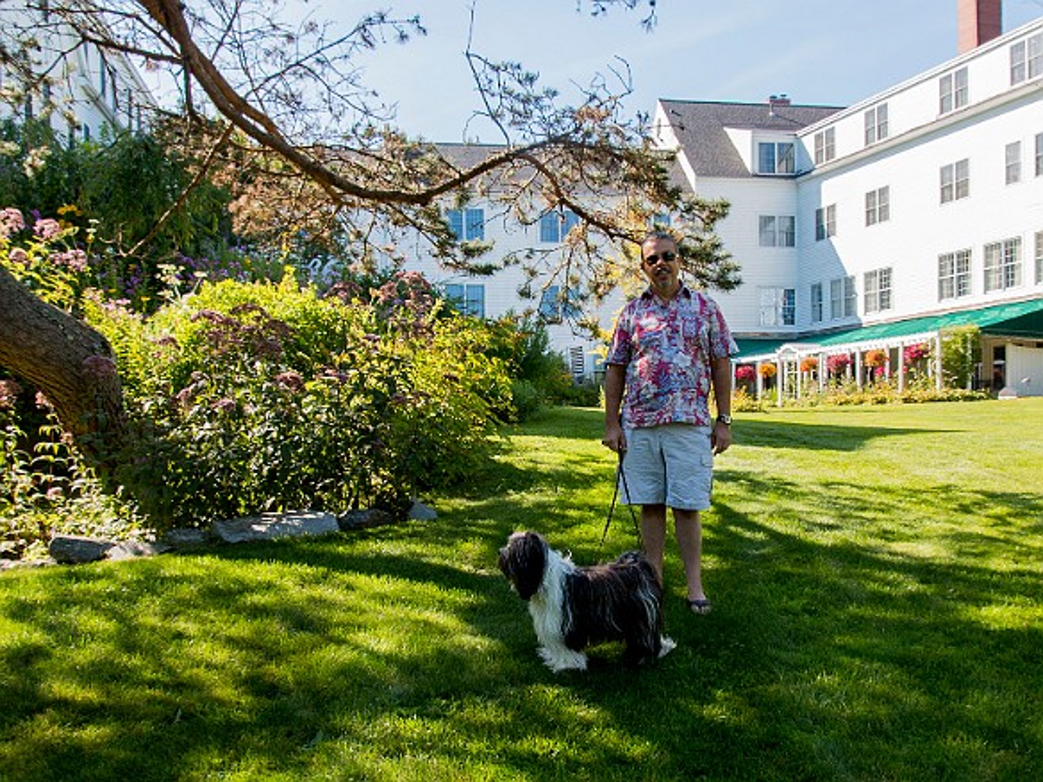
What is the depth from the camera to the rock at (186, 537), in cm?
593.0
